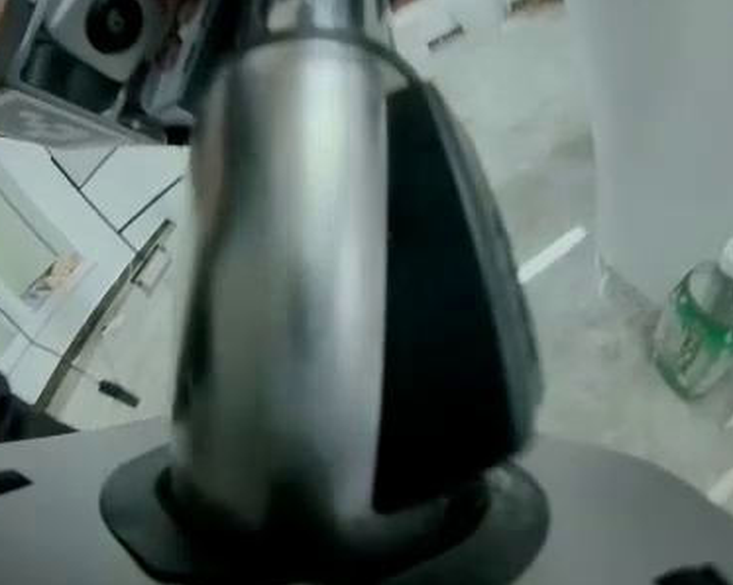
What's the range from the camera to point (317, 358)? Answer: 11.1 cm.
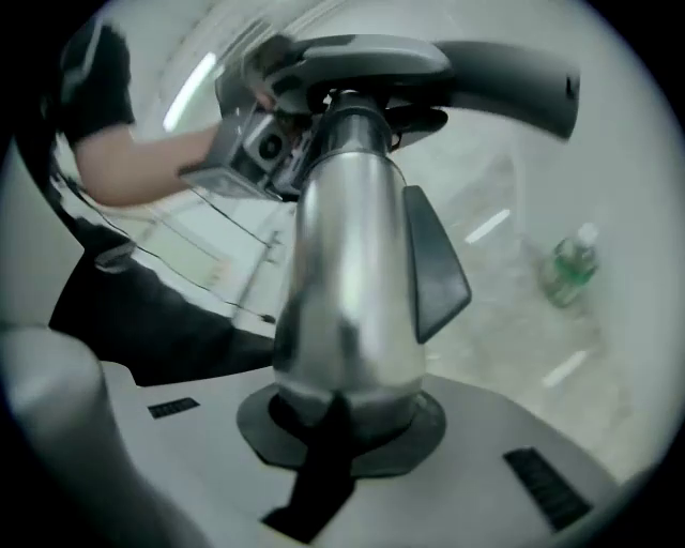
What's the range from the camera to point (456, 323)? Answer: 39.1 cm.
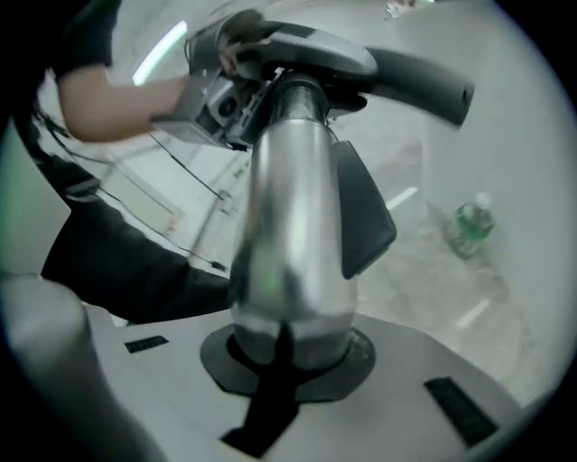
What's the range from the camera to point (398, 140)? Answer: 65.5 cm.
